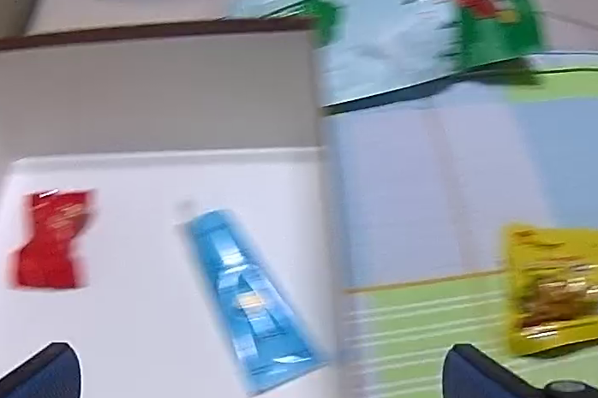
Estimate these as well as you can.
Toward which side of the frame must the box at (154, 56) be moved to get to the red packet at (51, 240)? Say left or right. left
In the camera view, which way is the red packet at (51, 240) from the blue tube at (253, 304): left or right? left
In which direction, left or right, would the large snack bag at (411, 30) need to slide to be horizontally centred in this wrist-camera image? left
Is the blue tube at (253, 304) too wide to be grasped by fingers that can open only to 0.016 m? Return a boolean. true
From what you can see on screen, is the box at (154, 56) up or down from the blue tube at (253, 304)? up
